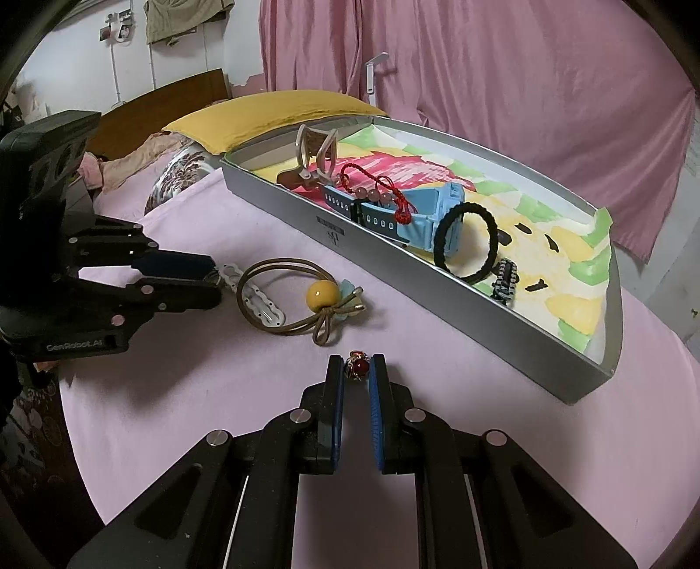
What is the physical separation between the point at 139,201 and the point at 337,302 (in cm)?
153.6

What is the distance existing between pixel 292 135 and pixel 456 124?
3.736 feet

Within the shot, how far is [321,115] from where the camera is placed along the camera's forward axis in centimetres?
60.0

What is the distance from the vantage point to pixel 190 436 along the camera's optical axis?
0.337ft

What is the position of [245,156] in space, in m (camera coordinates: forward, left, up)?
(0.244, 0.113, 0.148)

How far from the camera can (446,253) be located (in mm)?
160

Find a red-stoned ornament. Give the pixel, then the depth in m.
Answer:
[357,367], 0.121 m

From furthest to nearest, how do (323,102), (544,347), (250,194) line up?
(323,102), (250,194), (544,347)

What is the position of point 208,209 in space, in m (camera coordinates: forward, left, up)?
(0.229, 0.141, 0.085)

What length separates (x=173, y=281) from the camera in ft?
0.426

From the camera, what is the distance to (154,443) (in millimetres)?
96

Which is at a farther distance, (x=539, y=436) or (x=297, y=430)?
(x=539, y=436)

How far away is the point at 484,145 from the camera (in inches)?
39.78

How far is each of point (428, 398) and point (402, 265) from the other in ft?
0.226

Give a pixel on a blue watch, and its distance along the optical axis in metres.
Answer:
(416, 218), 0.153 metres

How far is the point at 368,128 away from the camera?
0.347m

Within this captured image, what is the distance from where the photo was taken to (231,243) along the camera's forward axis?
0.193 metres

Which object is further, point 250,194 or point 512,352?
point 250,194

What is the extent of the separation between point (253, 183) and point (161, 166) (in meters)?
1.759
